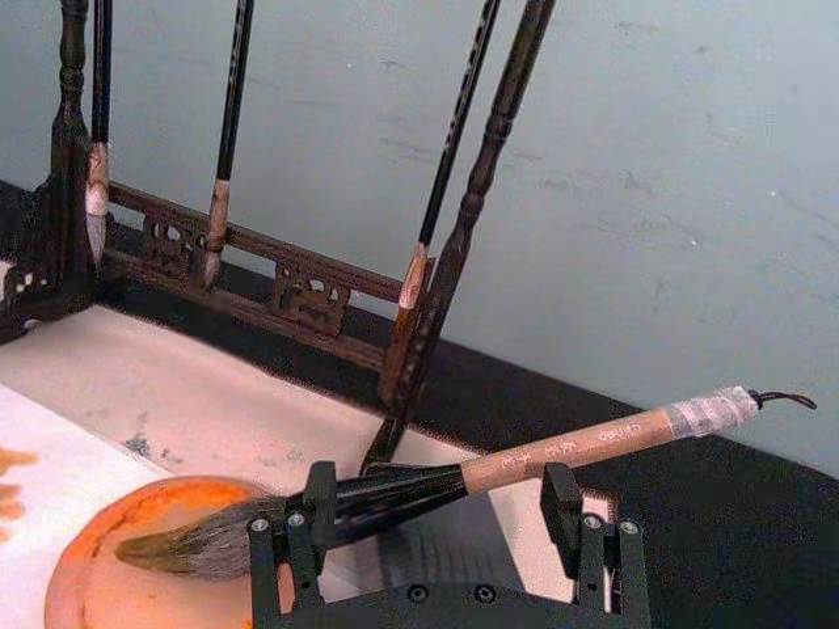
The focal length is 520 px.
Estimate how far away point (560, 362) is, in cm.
47.4
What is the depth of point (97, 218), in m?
0.32
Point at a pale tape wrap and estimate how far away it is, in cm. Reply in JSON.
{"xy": [724, 409], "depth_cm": 19.0}
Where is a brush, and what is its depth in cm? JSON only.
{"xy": [207, 549], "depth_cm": 20.5}
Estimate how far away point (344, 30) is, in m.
0.42
